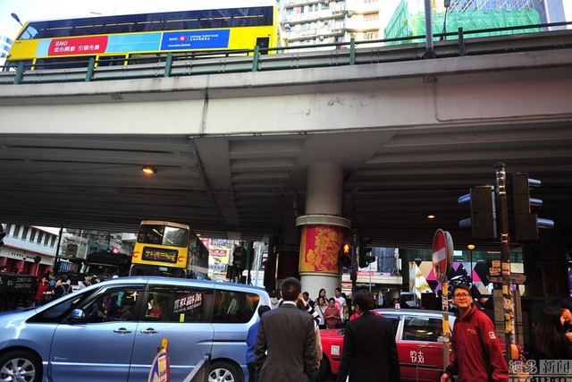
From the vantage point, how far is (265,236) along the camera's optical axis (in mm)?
30047

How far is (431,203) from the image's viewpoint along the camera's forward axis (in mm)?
17516

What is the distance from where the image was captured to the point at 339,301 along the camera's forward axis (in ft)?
36.2

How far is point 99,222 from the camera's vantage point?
28.5 metres

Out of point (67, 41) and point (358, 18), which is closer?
point (67, 41)

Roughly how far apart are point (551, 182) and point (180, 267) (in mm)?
13761

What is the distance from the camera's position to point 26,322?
6.02 meters

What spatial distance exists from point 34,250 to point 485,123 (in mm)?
56433

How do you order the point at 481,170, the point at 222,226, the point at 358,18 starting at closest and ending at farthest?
the point at 481,170
the point at 222,226
the point at 358,18

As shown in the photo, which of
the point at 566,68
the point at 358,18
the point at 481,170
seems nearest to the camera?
the point at 566,68

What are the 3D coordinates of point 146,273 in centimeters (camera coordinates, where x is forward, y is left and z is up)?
(1432, 505, -297)

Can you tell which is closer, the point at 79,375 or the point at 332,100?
the point at 79,375

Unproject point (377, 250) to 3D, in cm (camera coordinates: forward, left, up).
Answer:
(5988, -1384, -891)

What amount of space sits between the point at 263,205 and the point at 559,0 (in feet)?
109

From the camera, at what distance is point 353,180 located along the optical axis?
1429cm

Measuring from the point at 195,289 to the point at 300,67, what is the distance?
22.7 ft

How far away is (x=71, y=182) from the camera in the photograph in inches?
685

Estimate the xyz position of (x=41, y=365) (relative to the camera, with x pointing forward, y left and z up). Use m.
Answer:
(5.92, 3.65, -2.60)

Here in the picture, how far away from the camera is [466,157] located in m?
11.7

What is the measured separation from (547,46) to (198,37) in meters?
11.2

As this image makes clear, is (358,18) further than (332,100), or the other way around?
(358,18)

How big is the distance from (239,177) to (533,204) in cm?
1079

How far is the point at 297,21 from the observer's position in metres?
75.6
